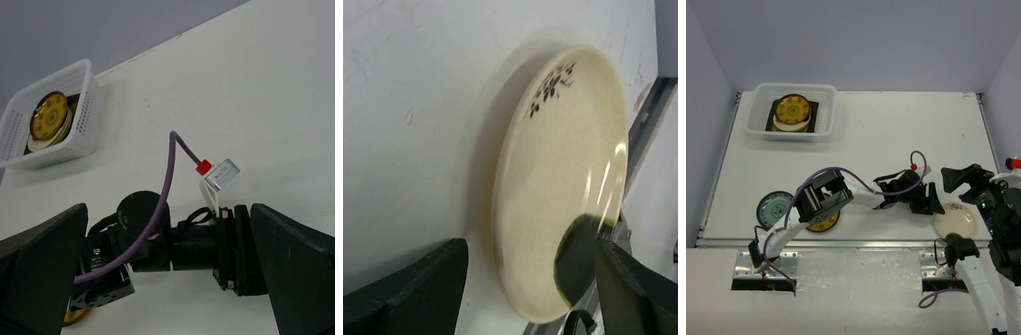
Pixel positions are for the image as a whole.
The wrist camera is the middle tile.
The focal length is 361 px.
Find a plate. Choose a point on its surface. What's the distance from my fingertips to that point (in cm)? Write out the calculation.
Where the fingertips would meet: at (528, 246), depth ≈ 14.9 cm
Plate: at (554, 165), depth ≈ 19.8 cm
Forward = object depth - fingertip depth = 19.8 - 14.9 = 4.9 cm
Right of the fingertips ≈ 1.2 cm
Down from the fingertips ≈ -3.9 cm
Distance = √(forward² + right² + down²) = √(4.9² + 1.2² + (-3.9)²) = 6.4 cm
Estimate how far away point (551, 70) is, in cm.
15.4
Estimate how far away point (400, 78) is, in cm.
10.9
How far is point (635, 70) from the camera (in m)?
0.298
